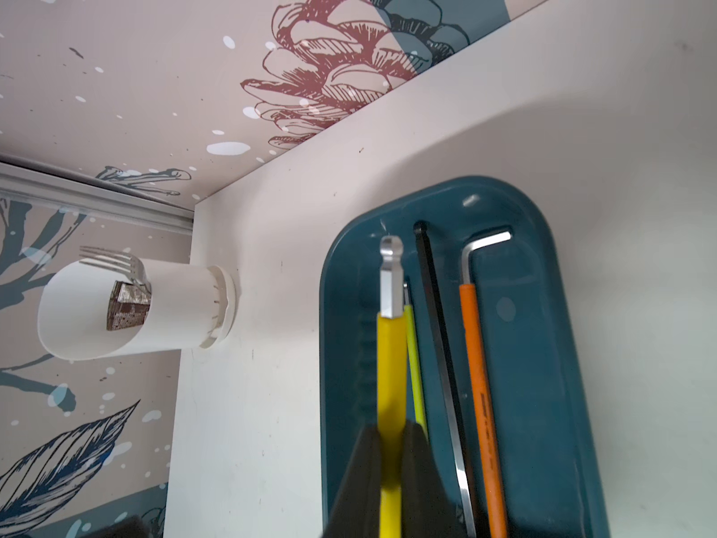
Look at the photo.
Is distance camera to the point at (592, 81) smaller than 97 millimetres? Reply YES or NO.
=> NO
Depth to the point at (671, 248), please. Use millimetres.
=> 150
What's the range from the camera to the point at (482, 216) in millimetres?
=> 199
Which is closer to the camera if you compare the point at (529, 157) and the point at (300, 471)?
=> point at (529, 157)
which of the point at (630, 377) and the point at (343, 169) does the camera see from farther away
=> point at (343, 169)
Length of the straight line joining the point at (300, 471) and the point at (671, 248) in millimetres?
=> 354
